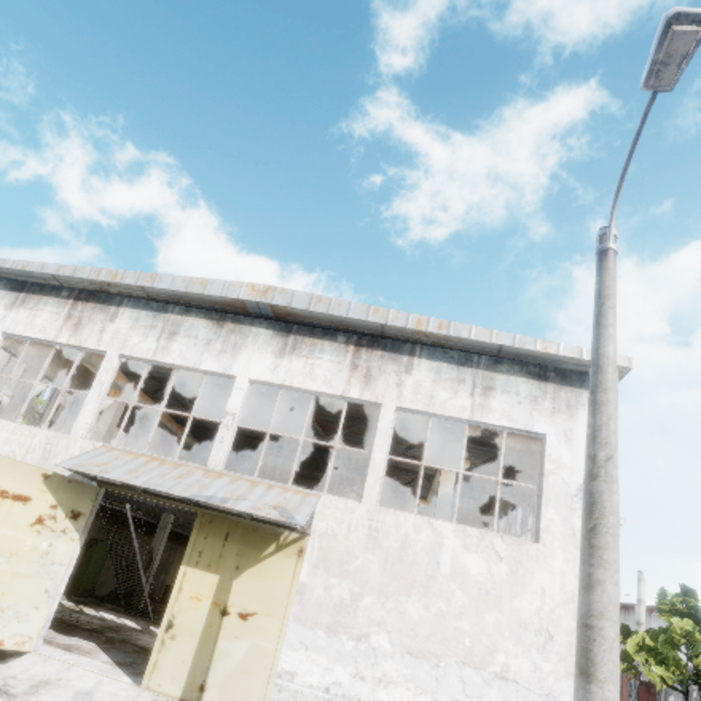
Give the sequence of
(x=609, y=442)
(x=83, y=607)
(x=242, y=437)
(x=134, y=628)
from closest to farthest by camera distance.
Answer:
(x=609, y=442)
(x=134, y=628)
(x=83, y=607)
(x=242, y=437)

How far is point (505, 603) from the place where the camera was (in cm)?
1118

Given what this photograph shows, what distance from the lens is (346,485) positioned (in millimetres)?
34482

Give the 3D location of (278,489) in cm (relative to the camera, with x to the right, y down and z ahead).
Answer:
(-180, 343, 1221)

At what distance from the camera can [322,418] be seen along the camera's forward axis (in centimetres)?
2259

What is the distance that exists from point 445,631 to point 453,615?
37cm

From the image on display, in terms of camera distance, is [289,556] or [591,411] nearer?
[591,411]

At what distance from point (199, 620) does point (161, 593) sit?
24.0 metres

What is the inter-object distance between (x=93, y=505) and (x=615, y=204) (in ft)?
42.8

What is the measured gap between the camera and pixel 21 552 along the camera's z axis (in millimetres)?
11191

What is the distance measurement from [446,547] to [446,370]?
4.48 meters

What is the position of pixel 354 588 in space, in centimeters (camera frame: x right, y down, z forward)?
(6, 544, 1144)

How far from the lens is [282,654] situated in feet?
35.8

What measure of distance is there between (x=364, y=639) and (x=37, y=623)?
7565 millimetres

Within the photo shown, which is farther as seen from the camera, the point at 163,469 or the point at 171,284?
the point at 171,284

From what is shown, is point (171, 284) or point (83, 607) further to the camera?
point (83, 607)

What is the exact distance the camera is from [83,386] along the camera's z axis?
20934 millimetres

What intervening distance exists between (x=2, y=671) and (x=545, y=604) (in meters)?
11.6

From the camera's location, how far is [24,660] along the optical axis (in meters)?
10.7

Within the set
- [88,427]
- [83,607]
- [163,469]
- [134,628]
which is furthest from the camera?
[83,607]

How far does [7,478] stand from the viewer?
440 inches

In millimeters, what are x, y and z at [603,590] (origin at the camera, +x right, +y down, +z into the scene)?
(2651, 2557, 5501)

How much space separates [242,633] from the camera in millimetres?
11107
